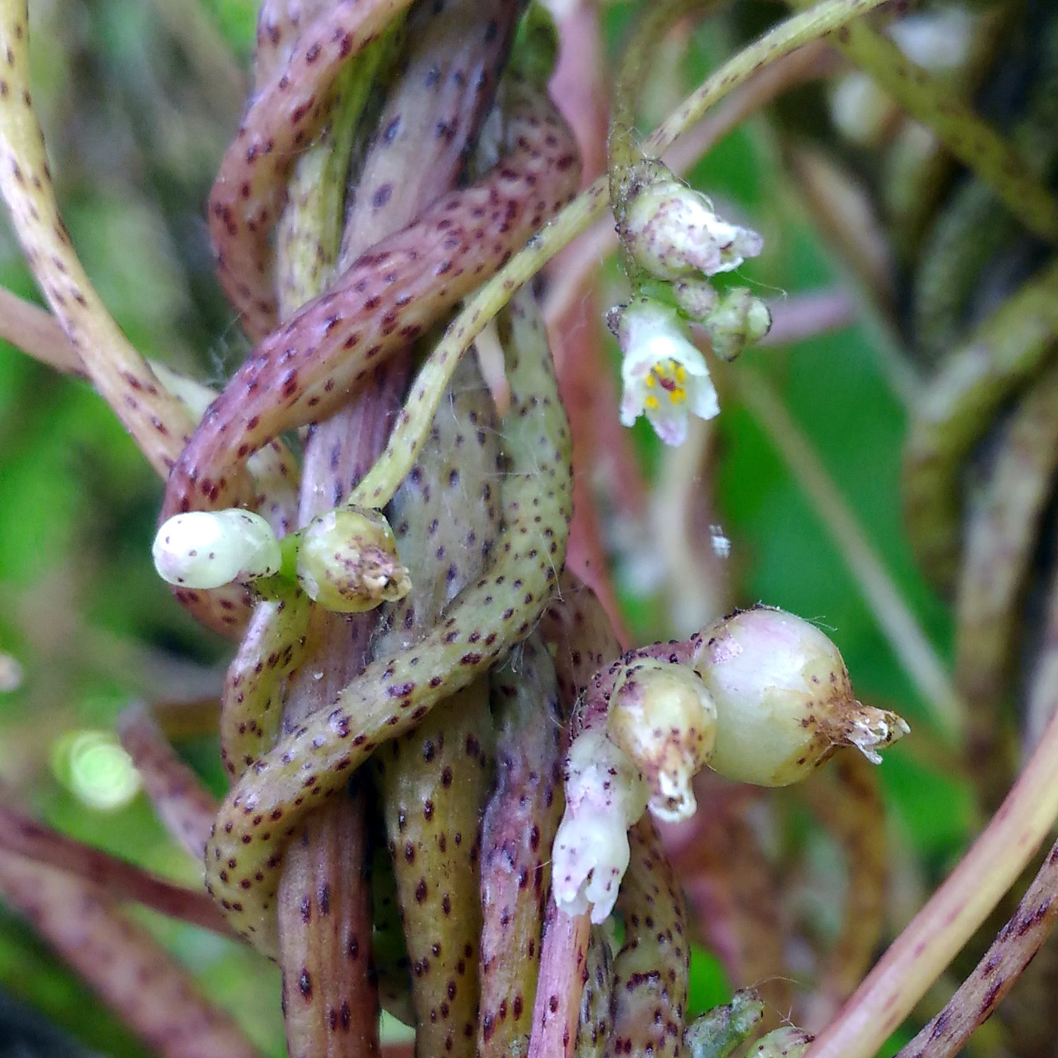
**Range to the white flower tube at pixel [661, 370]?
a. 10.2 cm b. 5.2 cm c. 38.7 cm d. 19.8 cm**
b. 5.2 cm

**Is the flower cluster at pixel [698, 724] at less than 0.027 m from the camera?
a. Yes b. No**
b. No

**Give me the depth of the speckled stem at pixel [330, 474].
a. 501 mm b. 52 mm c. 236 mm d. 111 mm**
b. 52 mm

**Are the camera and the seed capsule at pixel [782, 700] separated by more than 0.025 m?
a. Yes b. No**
a. Yes

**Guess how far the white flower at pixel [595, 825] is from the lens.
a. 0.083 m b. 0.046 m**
b. 0.046 m

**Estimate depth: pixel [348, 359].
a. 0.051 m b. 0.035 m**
a. 0.051 m

